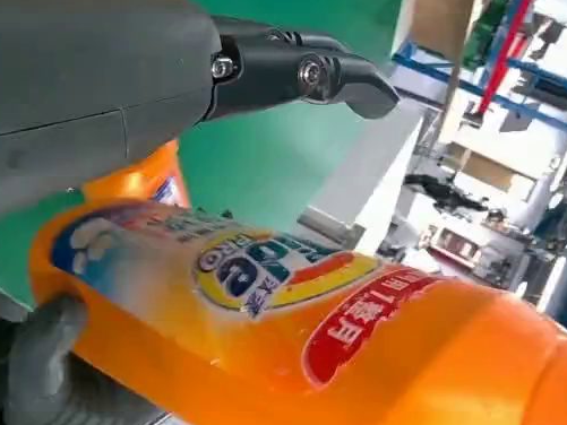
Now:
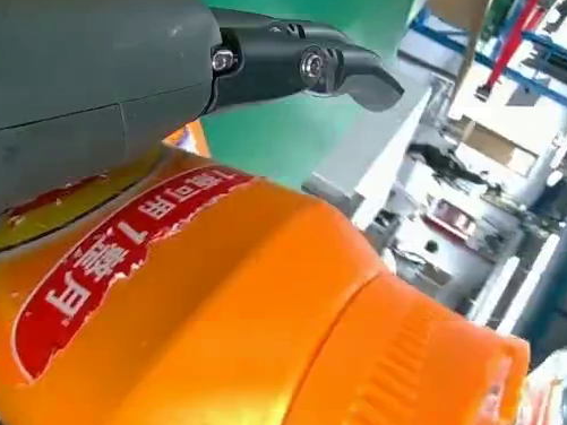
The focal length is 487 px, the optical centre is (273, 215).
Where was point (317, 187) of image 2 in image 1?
[315, 220]
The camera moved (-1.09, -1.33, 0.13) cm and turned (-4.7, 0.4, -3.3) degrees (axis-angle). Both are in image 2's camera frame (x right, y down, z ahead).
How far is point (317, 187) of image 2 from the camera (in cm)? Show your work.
Match in image 1: (315, 220)
Lens distortion: small
With the camera's turn undone = (315, 220) rotated by (4.7, -0.4, 3.3) degrees = (312, 182)
Shift in x = 312 − 317 = -5 px, too small to triangulate
Estimated depth ≈ 170.5 cm
